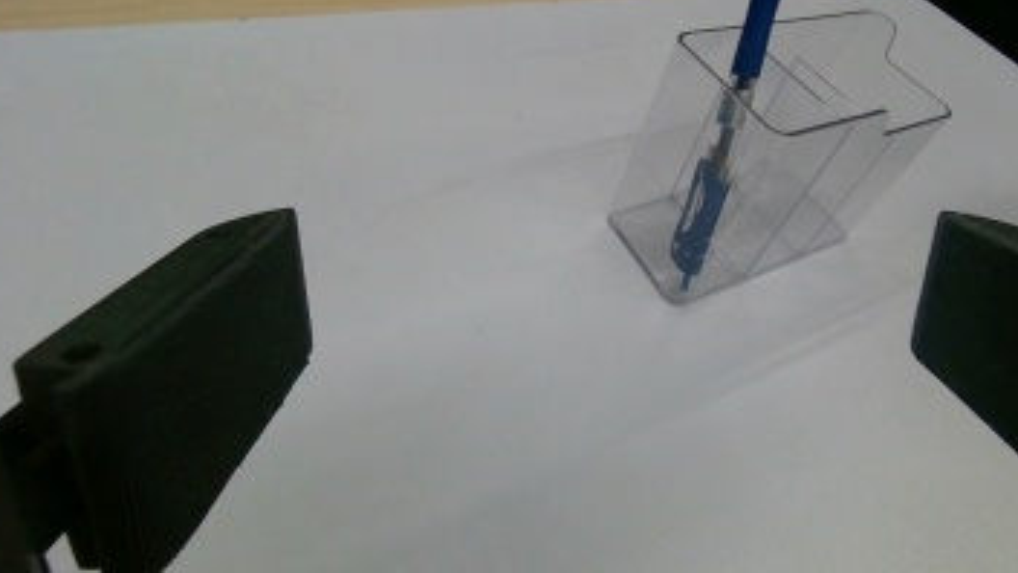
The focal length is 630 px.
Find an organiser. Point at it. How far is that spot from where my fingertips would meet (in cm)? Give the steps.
Where the fingertips would meet: pixel (626, 237), depth ≈ 11.2 cm
Organiser: pixel (814, 94), depth ≈ 28.9 cm
Forward = object depth − fingertip depth = 28.9 − 11.2 = 17.7 cm
Right of the fingertips ≈ 10.3 cm
Down from the fingertips ≈ -6.3 cm
Distance = √(forward² + right² + down²) = √(17.7² + 10.3² + (-6.3)²) = 21.4 cm
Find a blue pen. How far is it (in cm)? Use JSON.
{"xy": [712, 180], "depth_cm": 24.1}
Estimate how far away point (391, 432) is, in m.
0.218
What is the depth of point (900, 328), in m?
0.305
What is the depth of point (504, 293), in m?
0.267
